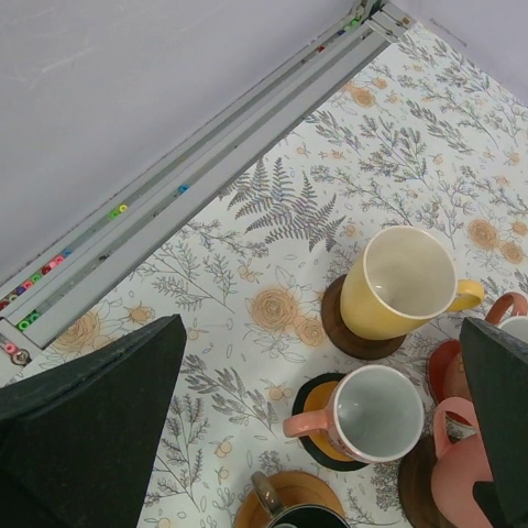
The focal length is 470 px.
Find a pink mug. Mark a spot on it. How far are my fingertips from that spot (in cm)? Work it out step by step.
Where the fingertips would meet: at (320, 328), depth ~ 14.9 cm
Pink mug: at (369, 418), depth ~ 40.9 cm
Ahead = object depth - fingertip depth = 40.9 - 14.9 = 26.0 cm
Right of the fingertips ~ 3.8 cm
Down from the fingertips ~ 11.0 cm
Distance = sqrt(ahead**2 + right**2 + down**2) = sqrt(26.0**2 + 3.8**2 + 11.0**2) = 28.5 cm
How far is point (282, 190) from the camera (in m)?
0.500
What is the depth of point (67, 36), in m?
0.313
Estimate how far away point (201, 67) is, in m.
0.472
